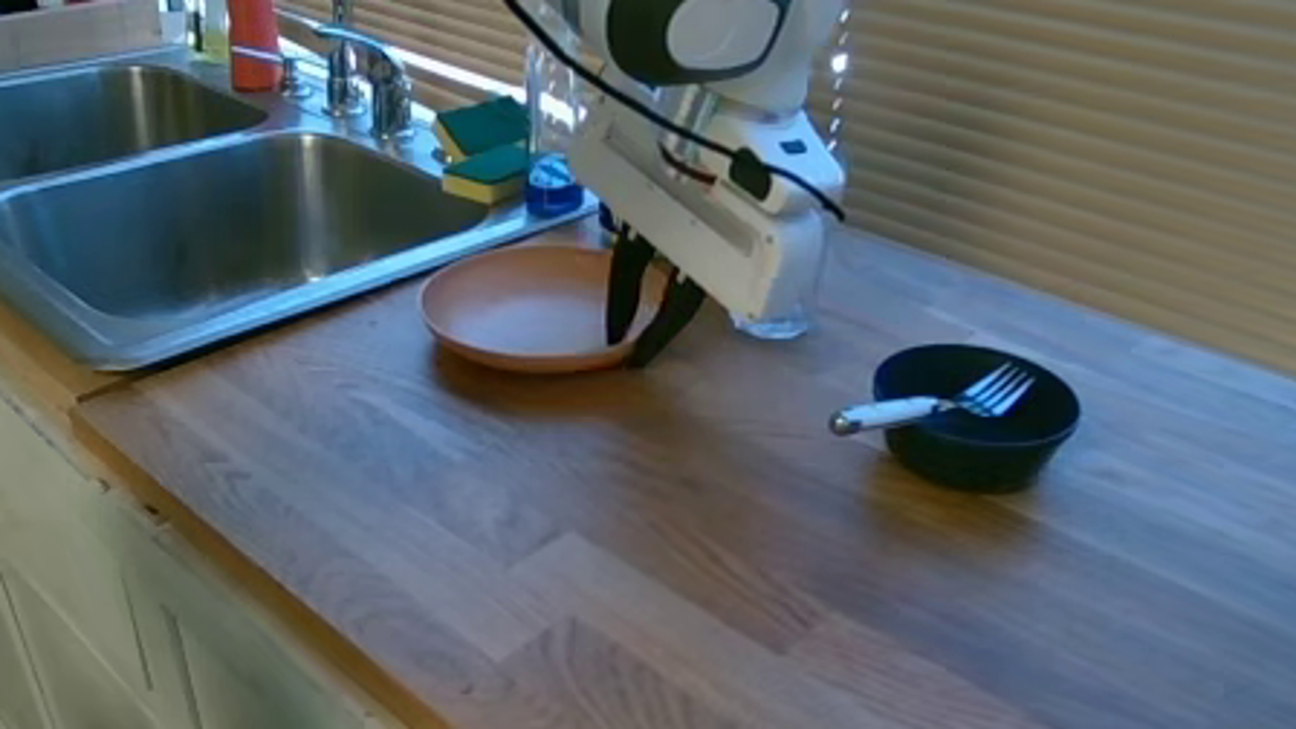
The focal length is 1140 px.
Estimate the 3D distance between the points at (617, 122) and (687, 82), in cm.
15.9
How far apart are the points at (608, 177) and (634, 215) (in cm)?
3.4
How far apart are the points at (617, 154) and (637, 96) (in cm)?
4.0
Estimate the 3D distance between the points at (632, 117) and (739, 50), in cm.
15.2
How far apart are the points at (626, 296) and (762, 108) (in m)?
0.18
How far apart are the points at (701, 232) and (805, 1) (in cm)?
15.4
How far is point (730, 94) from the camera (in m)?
0.65
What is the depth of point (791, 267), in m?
0.68
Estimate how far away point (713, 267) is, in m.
0.71
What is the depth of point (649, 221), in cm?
74.6
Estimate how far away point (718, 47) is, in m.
0.59
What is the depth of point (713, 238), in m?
0.71
